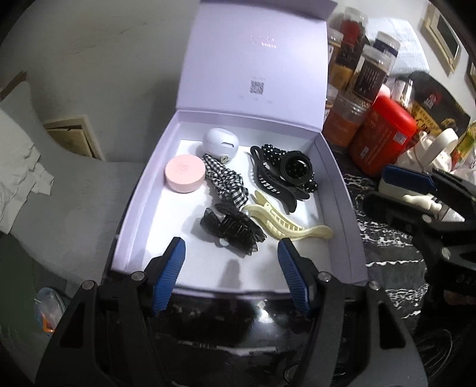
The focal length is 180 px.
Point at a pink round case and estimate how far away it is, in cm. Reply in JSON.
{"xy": [185, 176], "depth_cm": 21.1}
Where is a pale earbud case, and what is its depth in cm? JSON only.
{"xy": [219, 143], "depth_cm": 22.5}
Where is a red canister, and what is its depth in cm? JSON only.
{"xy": [384, 134], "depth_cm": 22.7}
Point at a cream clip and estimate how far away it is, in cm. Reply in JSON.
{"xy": [286, 225], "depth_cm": 20.0}
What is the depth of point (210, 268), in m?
0.172
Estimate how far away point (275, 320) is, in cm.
14.6
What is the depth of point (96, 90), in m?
0.408
